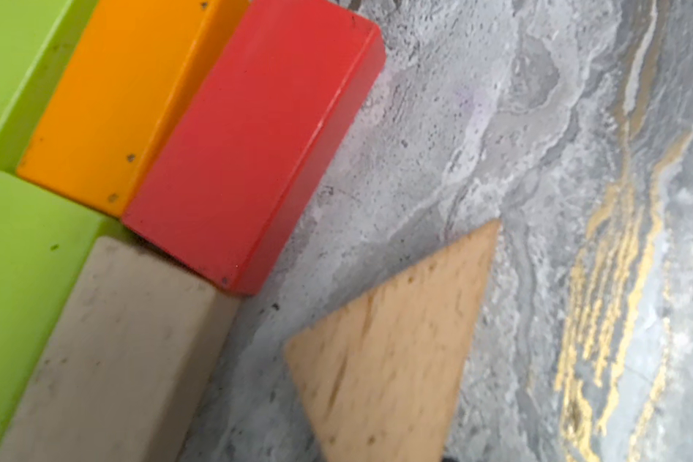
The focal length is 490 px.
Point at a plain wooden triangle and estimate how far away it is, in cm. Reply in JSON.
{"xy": [390, 373], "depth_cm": 8.6}
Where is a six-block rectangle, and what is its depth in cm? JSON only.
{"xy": [47, 222], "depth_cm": 10.0}
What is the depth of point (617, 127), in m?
0.11
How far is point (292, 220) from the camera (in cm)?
10.6
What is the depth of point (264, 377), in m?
0.10
